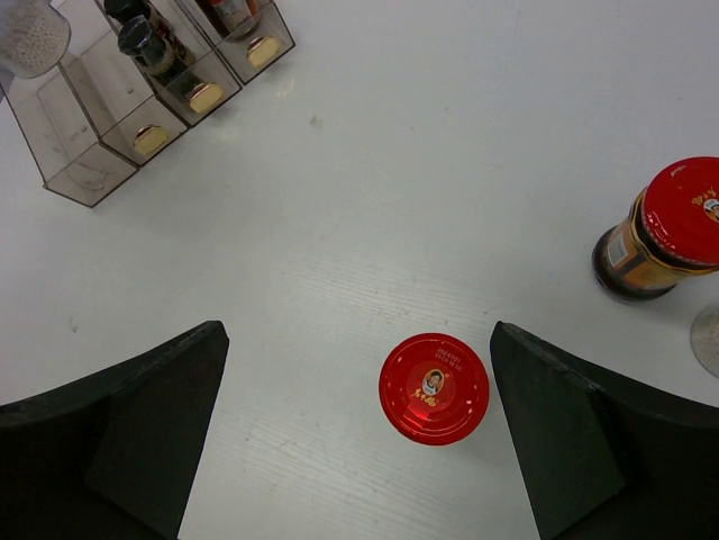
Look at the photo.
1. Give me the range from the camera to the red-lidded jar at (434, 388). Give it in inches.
Approximately 10.3 in.
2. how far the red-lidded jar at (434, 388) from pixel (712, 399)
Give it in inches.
Approximately 9.6 in.
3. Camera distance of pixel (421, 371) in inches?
Approximately 10.4 in.
